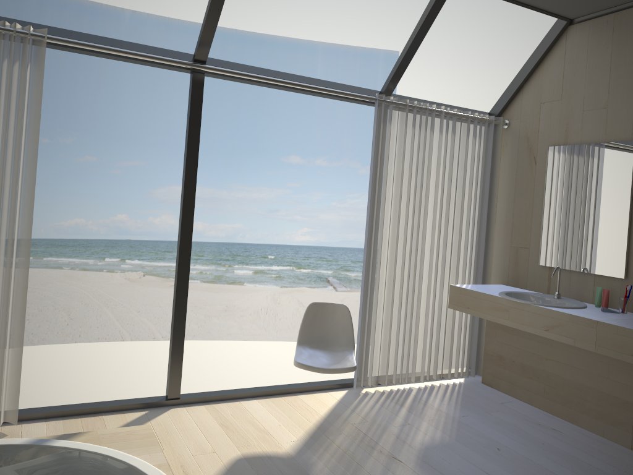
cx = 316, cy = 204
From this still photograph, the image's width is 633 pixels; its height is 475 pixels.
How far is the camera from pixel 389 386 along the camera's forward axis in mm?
4039

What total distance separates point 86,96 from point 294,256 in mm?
6286

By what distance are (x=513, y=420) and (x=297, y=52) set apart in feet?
39.4

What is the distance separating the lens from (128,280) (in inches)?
514

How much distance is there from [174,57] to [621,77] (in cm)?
285

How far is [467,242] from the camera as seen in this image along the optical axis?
424cm

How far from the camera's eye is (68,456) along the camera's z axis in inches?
93.7

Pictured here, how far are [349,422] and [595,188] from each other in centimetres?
222

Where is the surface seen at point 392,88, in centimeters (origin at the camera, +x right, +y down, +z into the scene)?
(55, -84, 395)

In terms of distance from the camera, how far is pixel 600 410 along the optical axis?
11.1ft

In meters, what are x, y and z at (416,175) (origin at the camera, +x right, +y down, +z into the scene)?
(0.73, -0.21, 4.00)

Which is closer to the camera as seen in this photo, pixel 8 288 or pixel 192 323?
pixel 8 288

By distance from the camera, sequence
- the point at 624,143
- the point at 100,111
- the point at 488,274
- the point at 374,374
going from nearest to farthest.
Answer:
the point at 624,143 → the point at 374,374 → the point at 488,274 → the point at 100,111

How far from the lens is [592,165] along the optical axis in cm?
368

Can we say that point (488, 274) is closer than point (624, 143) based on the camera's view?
No

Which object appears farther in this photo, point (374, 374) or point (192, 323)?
point (192, 323)

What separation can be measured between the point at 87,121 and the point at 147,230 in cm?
286

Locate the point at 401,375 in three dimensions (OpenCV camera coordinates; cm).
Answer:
(62, 125, 400)

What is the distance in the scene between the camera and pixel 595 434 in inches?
134

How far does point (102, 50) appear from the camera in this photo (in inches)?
117

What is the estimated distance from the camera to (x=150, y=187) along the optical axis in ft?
43.3

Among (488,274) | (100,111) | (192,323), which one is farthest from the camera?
(192,323)

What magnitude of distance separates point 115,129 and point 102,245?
2.73m
